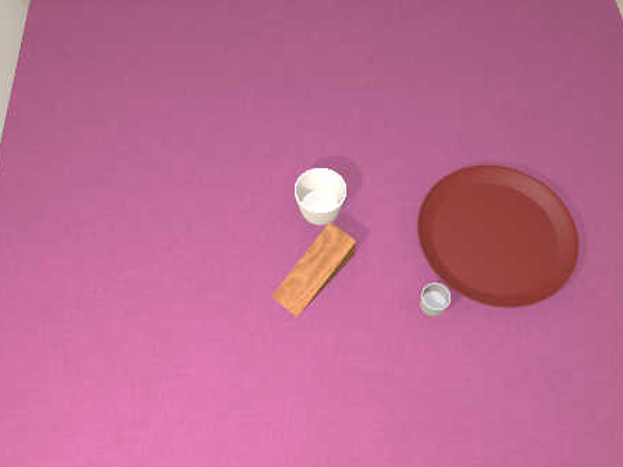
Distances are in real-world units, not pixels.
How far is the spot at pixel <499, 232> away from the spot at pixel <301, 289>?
30.0 centimeters

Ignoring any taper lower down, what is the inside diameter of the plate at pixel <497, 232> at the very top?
22.4 centimeters

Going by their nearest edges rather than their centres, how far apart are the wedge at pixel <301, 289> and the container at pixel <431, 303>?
10.9 centimeters

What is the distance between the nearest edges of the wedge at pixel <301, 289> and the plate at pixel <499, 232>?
9.1 centimeters

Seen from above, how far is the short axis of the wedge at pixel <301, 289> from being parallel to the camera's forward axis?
49°

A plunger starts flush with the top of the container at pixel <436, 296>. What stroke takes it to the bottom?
2.2 centimeters

